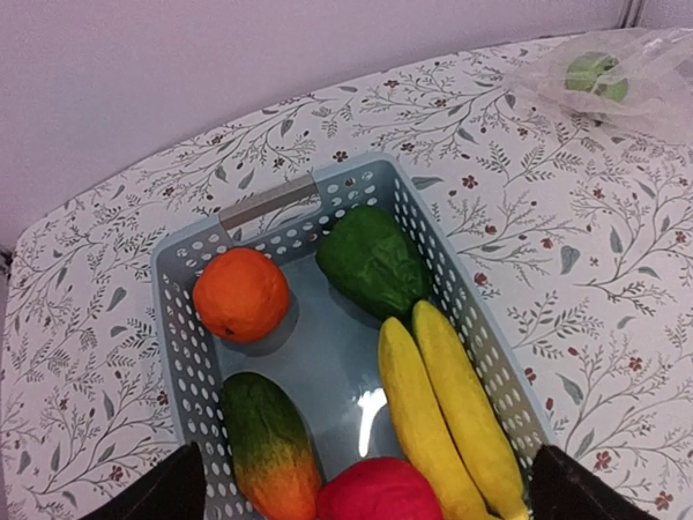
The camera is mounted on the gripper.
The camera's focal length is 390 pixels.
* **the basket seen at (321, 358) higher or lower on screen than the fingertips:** higher
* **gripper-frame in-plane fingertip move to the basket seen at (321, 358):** 1.5 in to the left, 4.4 in down
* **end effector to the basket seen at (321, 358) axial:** 7.5 in
